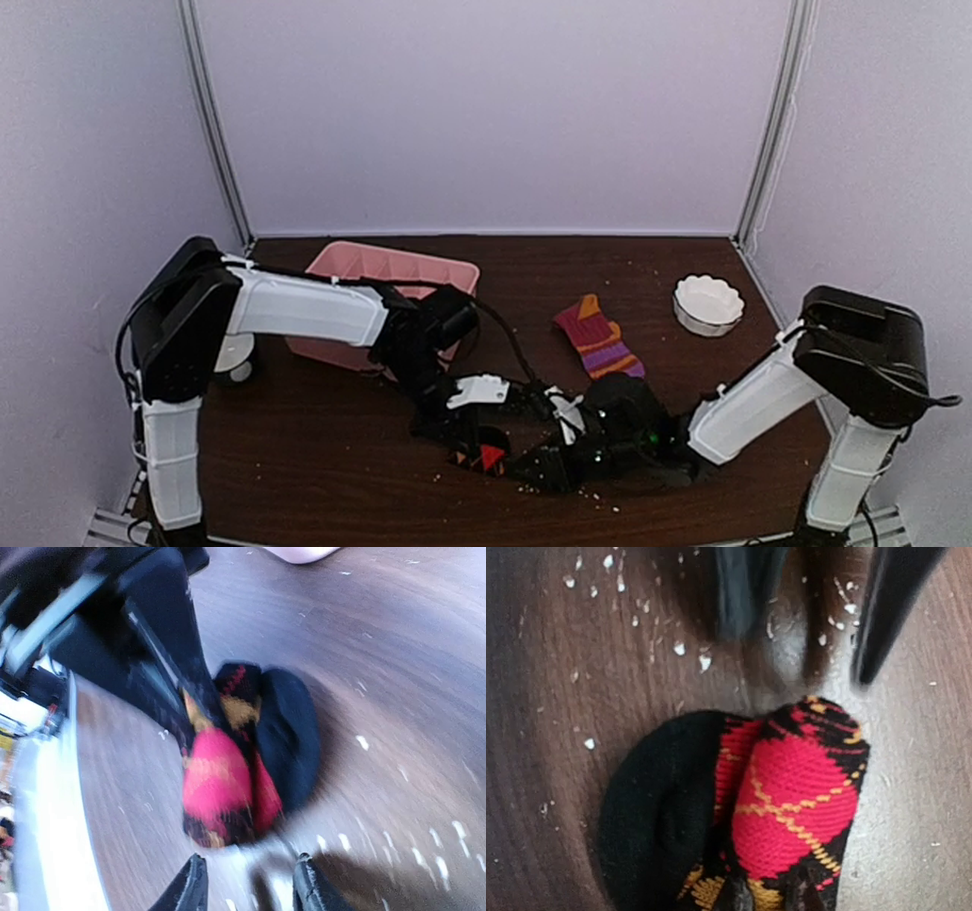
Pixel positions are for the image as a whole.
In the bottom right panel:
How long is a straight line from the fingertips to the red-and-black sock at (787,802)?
1.3 in
